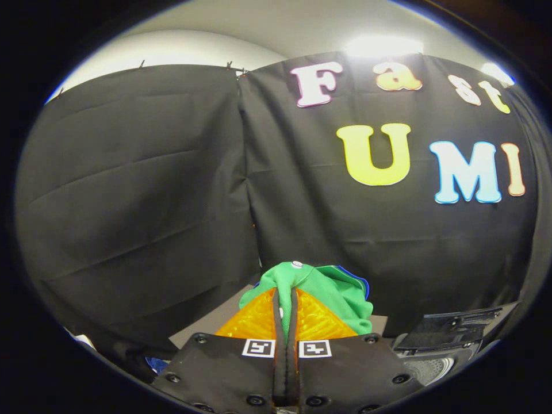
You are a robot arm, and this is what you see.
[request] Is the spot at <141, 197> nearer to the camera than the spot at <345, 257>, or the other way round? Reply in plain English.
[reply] The spot at <141, 197> is nearer.
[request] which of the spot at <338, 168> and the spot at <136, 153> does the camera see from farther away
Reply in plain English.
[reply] I'd go with the spot at <338, 168>.
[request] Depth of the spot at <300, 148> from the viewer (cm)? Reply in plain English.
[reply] Somewhere near 82.0 centimetres.
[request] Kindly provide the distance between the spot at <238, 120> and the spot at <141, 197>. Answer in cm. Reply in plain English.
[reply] ~65.3 centimetres
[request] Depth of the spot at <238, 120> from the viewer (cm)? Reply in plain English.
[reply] 90.0 centimetres from the camera.
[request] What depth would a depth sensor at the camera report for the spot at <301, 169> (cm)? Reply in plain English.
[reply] Maybe 83.8 centimetres.
